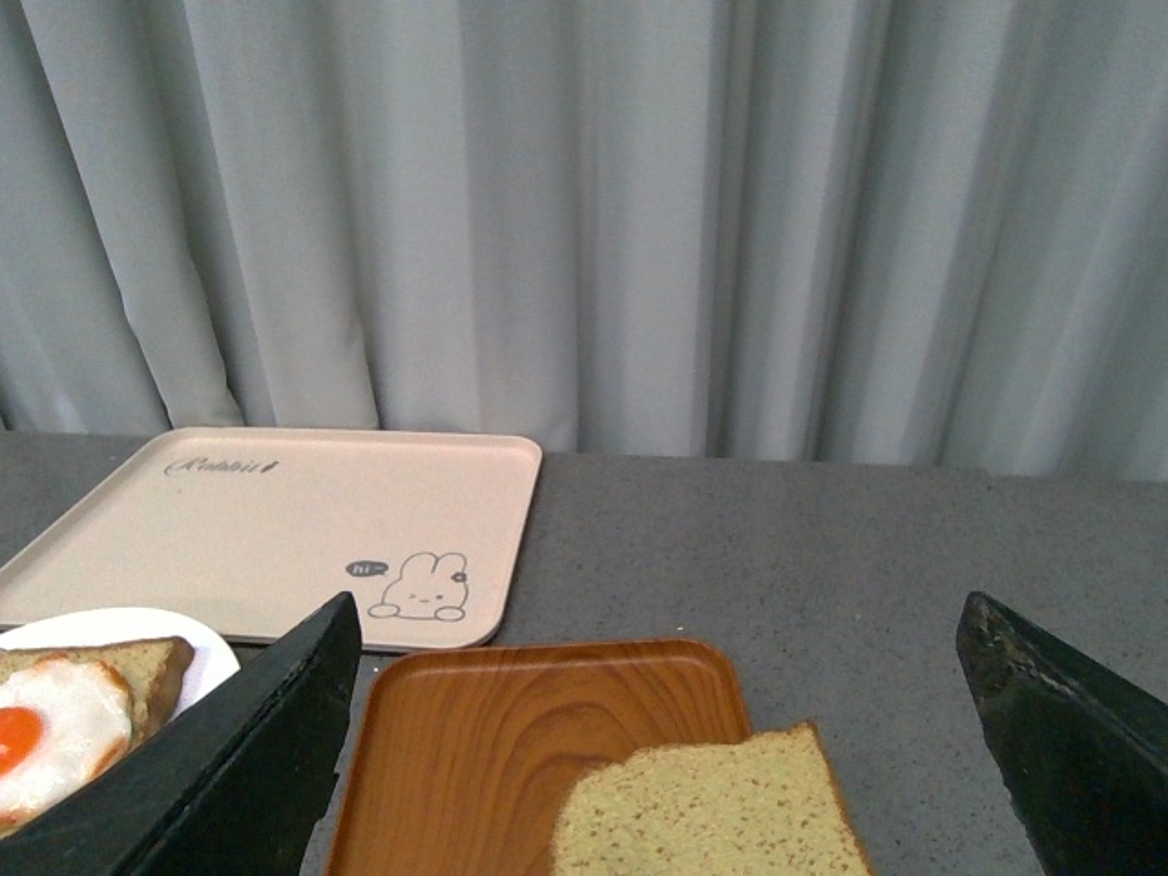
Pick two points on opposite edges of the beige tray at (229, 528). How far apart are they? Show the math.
Physical span ≈ 37.3 cm
Edges: (49, 528), (516, 546)
Span in the image = sqrt((516 - 49)^2 + (546 - 528)^2) = 467 px
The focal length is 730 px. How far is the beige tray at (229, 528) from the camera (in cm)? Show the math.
Distance from the camera = focal length * physical span / span in the image = 730 * 37.3 / 467 = 58.3 cm
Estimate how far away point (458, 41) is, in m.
0.501
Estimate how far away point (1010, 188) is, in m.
0.577
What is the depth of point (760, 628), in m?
0.490
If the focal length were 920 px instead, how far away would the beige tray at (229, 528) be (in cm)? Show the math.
Distance from the camera = focal length * physical span / span in the image = 920 * 37.3 / 467 = 73.5 cm
